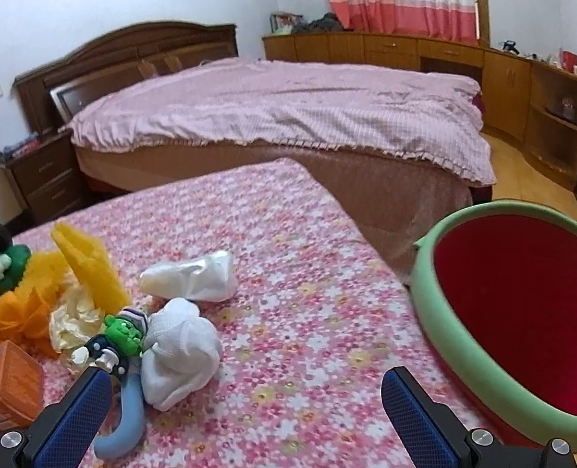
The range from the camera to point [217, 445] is 5.5 inches.
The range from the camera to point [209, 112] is 43.5 inches.
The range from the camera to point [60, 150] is 57.1 inches.
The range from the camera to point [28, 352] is 7.4 inches.
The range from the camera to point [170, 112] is 48.3 inches.
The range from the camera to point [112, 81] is 71.9 inches.
